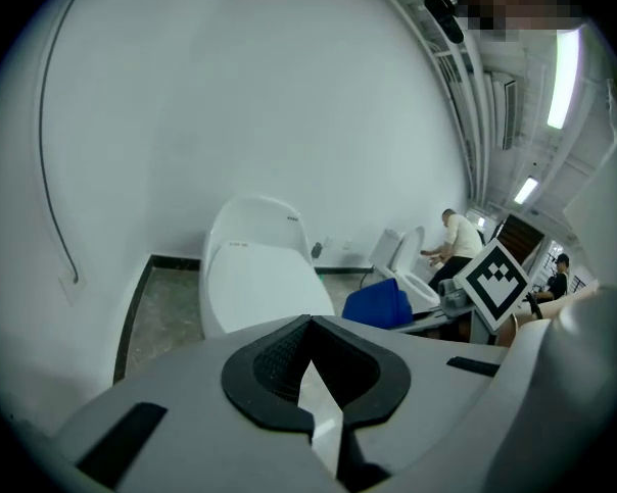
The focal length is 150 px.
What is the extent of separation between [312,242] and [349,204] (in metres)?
0.433

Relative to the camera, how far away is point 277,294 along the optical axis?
1.439 feet

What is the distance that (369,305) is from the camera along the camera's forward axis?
0.199 m

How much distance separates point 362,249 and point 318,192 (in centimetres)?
83.8

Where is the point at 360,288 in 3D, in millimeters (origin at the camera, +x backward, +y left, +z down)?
(-1535, -535, 437)

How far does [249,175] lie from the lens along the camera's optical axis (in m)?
0.780

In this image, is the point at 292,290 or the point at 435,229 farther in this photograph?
the point at 435,229

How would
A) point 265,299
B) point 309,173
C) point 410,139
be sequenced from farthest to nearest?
point 410,139
point 309,173
point 265,299

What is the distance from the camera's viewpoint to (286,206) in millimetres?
643

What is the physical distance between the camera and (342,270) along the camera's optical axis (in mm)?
1610

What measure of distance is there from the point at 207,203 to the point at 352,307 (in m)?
0.878

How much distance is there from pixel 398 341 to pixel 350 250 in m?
1.476

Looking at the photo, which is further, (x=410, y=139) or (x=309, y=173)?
(x=410, y=139)

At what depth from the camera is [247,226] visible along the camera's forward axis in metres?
0.567

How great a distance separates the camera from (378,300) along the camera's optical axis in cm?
19.3

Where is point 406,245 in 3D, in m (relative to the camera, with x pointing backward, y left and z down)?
(-1.109, -0.773, -0.004)

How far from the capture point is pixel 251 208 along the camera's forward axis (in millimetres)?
559

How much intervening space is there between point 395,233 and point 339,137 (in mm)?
828

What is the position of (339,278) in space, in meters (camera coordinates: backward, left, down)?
(-1.562, -0.322, 0.328)

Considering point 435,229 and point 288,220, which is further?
point 435,229

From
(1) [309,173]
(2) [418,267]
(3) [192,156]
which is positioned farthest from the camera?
(2) [418,267]

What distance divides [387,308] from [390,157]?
56.02 inches

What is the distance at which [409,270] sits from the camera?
1.280 m
